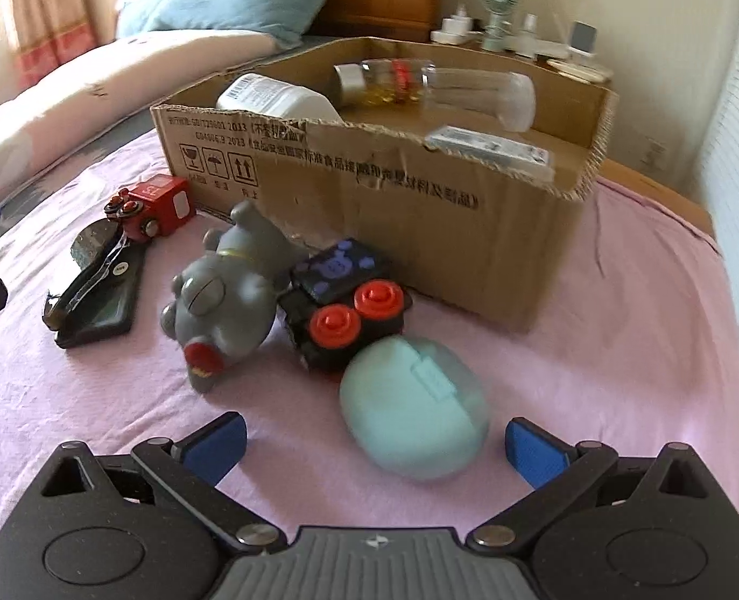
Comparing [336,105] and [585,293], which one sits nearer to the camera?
[585,293]

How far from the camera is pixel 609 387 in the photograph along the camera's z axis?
157 mm

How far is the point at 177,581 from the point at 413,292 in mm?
167

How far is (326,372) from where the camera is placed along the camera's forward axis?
160mm

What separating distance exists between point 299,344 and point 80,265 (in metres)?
0.146

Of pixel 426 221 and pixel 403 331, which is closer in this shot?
pixel 426 221

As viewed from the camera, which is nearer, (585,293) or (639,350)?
(639,350)

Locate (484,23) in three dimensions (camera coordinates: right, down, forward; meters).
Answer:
(0.315, -0.784, 0.902)

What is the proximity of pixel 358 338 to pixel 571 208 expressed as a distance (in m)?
0.089

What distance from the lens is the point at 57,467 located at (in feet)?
0.203

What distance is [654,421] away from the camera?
0.143 m

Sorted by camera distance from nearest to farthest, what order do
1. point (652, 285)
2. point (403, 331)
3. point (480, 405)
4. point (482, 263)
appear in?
1. point (480, 405)
2. point (482, 263)
3. point (403, 331)
4. point (652, 285)

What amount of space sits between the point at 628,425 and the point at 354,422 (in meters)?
0.120

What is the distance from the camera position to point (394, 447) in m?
0.125

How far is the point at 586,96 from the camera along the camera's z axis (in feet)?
0.896

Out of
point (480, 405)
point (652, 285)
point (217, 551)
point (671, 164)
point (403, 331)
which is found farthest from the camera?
point (671, 164)

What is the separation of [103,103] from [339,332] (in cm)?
72.4

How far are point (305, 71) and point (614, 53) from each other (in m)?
1.025

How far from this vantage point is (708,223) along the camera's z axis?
10.47 inches

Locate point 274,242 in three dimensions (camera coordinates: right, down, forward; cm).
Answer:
(-4.1, -2.5, 17.1)

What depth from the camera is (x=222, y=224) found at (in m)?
0.238

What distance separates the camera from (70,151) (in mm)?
537

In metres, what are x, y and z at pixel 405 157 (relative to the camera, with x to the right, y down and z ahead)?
(0.013, -0.053, 0.144)
